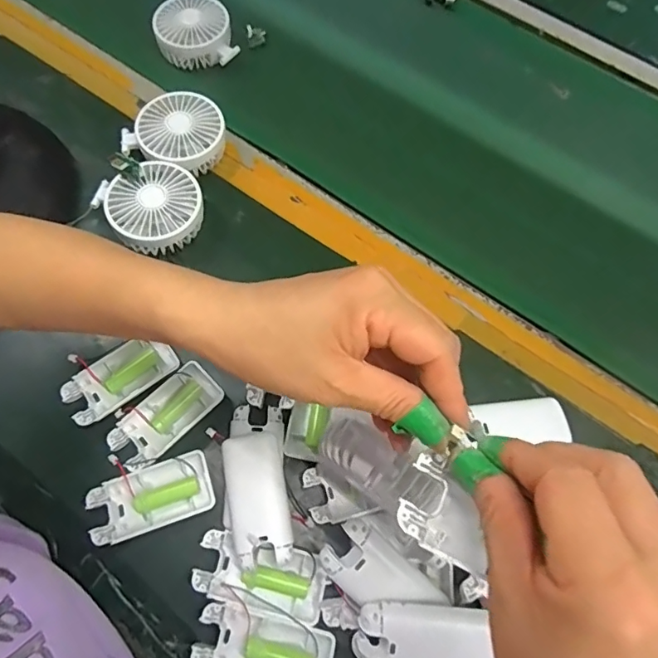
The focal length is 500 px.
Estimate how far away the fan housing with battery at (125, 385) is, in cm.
43.9
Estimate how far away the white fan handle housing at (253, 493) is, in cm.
38.9
